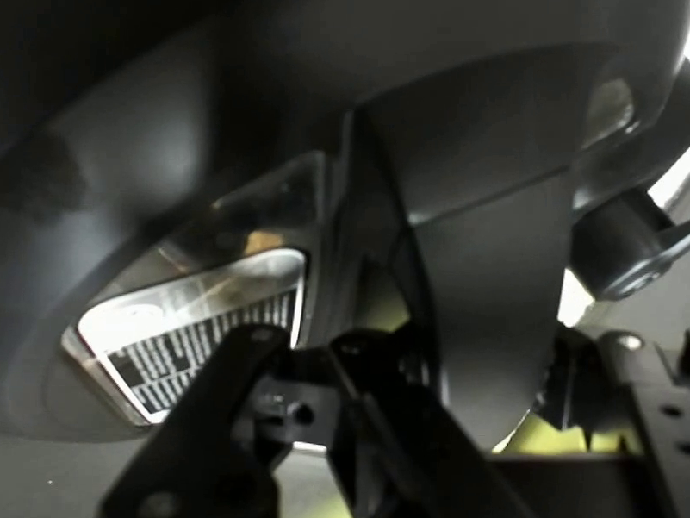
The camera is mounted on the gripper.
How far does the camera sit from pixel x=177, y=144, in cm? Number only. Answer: 10.4
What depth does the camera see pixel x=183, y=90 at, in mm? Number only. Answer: 100
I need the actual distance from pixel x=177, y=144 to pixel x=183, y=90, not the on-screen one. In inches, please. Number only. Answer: 0.4
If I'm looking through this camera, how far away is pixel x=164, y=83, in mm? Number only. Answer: 99
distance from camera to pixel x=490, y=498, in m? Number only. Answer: 0.076
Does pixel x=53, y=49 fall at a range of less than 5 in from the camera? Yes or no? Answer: yes
